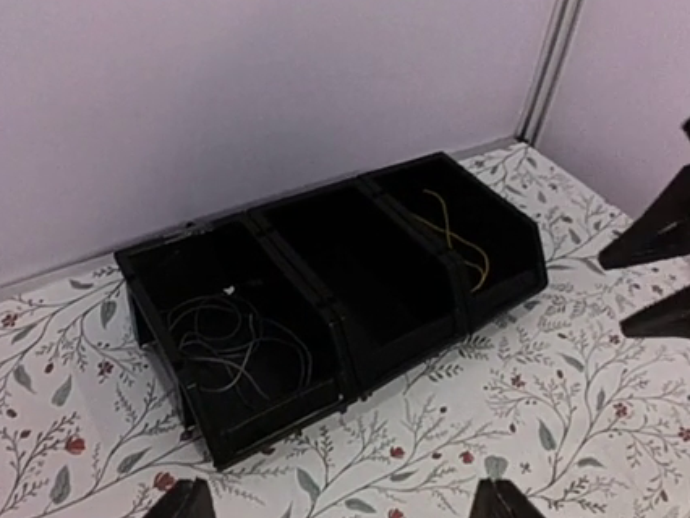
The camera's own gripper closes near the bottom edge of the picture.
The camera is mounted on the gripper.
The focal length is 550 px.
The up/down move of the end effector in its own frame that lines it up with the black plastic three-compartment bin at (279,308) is 0.169 m down.
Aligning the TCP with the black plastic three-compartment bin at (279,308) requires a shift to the left.
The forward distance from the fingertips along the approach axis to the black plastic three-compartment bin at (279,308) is 0.319 m.
